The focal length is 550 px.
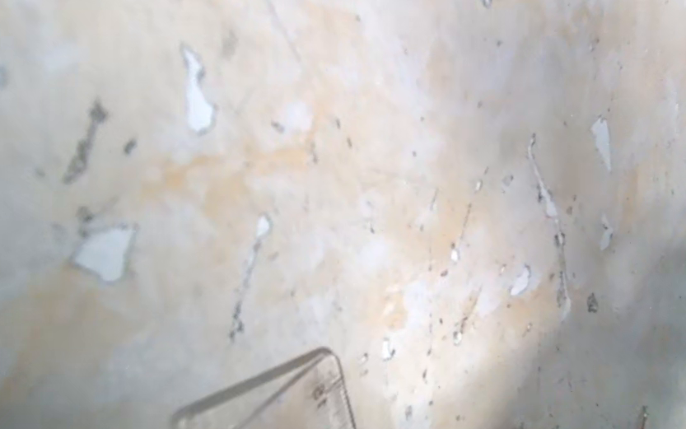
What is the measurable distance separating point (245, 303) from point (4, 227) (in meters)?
0.034

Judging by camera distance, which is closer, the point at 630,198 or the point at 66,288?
the point at 66,288

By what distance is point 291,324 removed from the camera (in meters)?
0.095

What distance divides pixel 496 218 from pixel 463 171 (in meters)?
0.018

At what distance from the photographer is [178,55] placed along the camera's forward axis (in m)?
0.084

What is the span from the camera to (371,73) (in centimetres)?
10.9

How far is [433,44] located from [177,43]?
5.7 cm

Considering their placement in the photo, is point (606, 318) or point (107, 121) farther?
point (606, 318)

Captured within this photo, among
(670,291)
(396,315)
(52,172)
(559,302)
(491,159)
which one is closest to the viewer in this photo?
(52,172)

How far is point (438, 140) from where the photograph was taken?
122 millimetres

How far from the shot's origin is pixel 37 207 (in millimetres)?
71

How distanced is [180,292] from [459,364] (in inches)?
2.87

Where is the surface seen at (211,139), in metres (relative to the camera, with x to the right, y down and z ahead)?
(-0.019, -0.009, 0.086)

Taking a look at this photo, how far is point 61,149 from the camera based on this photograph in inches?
2.87

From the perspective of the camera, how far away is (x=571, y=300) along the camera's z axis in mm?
169

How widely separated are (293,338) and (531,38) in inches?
3.90

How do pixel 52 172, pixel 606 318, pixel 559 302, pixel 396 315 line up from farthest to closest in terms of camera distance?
pixel 606 318, pixel 559 302, pixel 396 315, pixel 52 172

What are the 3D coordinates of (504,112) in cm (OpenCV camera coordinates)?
(4.0, -2.3, 14.0)

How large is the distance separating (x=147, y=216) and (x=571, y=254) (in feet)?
0.433

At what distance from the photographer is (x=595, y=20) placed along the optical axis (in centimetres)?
17.4

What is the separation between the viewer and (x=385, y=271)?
11.1 centimetres

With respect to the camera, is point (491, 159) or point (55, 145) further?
point (491, 159)

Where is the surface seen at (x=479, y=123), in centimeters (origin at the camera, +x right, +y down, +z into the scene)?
(3.2, -1.9, 13.3)
